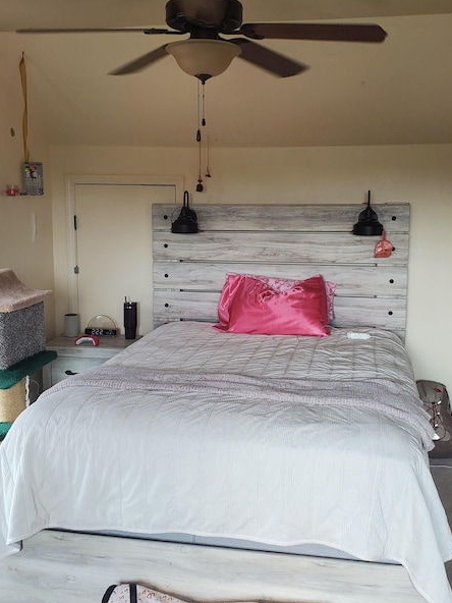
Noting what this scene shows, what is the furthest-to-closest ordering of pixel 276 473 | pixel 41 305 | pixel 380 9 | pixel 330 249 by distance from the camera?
pixel 330 249 → pixel 41 305 → pixel 380 9 → pixel 276 473

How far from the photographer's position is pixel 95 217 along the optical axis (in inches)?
177

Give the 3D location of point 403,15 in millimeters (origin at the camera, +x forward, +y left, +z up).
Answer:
(3094, -842, 1354)

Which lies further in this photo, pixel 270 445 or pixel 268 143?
pixel 268 143

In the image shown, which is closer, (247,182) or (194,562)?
(194,562)

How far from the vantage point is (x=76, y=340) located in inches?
169

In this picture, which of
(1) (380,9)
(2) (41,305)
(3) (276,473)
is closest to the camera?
(3) (276,473)

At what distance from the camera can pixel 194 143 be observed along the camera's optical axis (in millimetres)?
4270

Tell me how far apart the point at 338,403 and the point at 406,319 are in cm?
187

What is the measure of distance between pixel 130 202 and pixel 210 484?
8.55 ft

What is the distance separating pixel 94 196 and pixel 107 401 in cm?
227

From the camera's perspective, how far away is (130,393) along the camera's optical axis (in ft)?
8.62

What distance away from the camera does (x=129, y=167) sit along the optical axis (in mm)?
4409

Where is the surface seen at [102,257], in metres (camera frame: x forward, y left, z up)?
(4.54, 0.85, 0.30)

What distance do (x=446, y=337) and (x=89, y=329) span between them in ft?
7.73

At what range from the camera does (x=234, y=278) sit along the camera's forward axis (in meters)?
4.24

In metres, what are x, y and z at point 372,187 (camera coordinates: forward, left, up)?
(4.15, -0.92, 0.72)

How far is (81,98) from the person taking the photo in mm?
3949

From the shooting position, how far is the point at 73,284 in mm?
4585

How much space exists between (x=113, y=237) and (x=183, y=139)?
32.8 inches

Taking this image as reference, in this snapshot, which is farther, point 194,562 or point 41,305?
point 41,305

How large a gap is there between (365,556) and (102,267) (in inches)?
116

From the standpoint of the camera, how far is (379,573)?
214 cm
